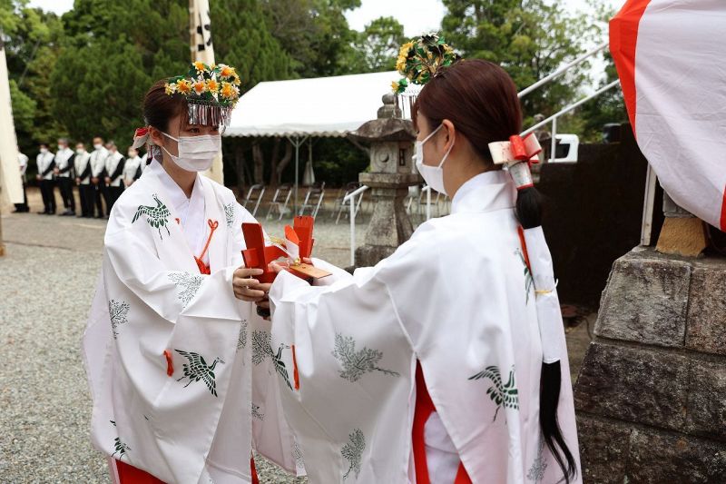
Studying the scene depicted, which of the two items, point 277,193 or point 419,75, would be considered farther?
point 277,193

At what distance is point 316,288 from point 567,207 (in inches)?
161

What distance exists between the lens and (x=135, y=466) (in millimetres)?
2215

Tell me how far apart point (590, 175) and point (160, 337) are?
4182 mm

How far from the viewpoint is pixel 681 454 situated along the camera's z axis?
2.23 meters

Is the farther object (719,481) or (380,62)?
(380,62)

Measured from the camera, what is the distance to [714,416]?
2.18m

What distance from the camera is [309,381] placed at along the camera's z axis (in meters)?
1.68

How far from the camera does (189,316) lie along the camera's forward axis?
203cm

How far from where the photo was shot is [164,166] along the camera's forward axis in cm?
236

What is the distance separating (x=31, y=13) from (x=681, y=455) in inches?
1106

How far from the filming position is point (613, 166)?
5090mm

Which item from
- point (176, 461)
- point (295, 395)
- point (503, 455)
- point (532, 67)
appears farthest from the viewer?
point (532, 67)

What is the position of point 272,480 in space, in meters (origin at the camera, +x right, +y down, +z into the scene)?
(-0.46, 1.22, 3.06)

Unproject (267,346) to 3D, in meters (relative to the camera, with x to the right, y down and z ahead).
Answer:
(-0.38, 0.42, 2.39)

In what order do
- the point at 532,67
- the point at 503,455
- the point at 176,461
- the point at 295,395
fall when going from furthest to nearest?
the point at 532,67, the point at 176,461, the point at 295,395, the point at 503,455

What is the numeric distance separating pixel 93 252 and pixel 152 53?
915cm

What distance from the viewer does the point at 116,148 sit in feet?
50.9

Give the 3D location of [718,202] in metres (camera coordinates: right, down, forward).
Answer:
(1.21, -0.14, 2.04)

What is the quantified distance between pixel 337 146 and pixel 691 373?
1955 cm

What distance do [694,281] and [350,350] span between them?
1.44 m

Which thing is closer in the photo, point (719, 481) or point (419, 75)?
point (419, 75)

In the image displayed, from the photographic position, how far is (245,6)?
56.5 feet
